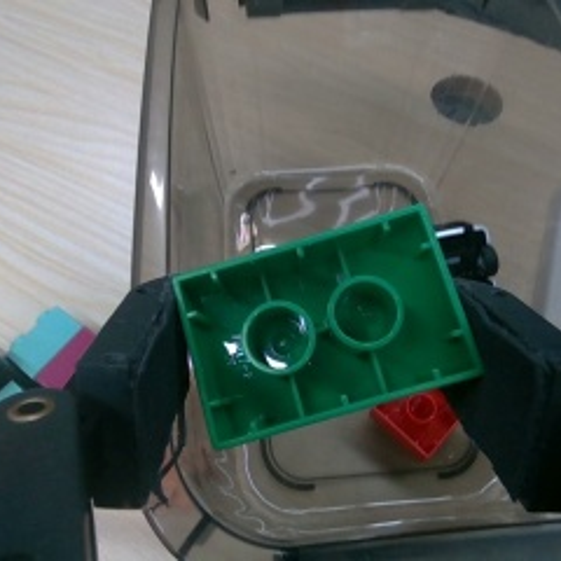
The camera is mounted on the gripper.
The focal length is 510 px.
Under the rule 'ignore the red brick located at (412,419) unless it is the nearer of it and the green brick located at (326,328) to the lens', is the red brick located at (412,419) ignored? Answer: yes
If image x increased to the left instead, would the x of the green brick located at (326,328) minus the x of the red brick located at (412,419) be negative or positive? Answer: positive
Cutting a taut straight cable from the camera to each object, which object, the green brick located at (326,328) or the red brick located at (412,419), gets the shorter cable? Answer: the green brick
In this photo, which edge of the red brick located at (412,419) faces toward the green brick located at (326,328): right or left? Answer: left
